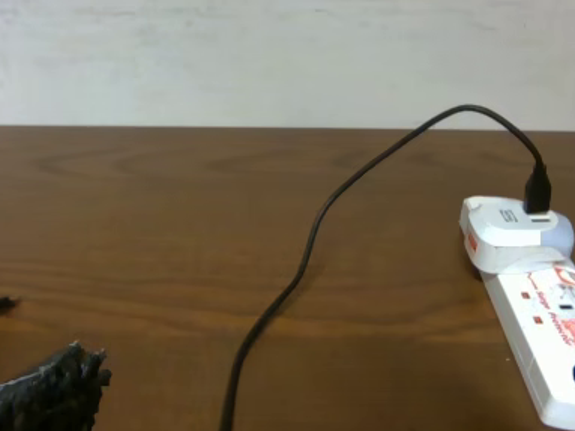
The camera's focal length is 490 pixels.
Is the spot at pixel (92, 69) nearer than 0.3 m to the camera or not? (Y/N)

N

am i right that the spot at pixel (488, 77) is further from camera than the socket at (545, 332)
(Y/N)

Y

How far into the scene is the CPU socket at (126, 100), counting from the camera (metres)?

CPU socket not visible

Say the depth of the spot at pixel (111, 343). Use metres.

about 0.327 m

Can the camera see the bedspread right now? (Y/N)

N

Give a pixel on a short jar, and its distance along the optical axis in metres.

short jar not found

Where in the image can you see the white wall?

(296, 24)

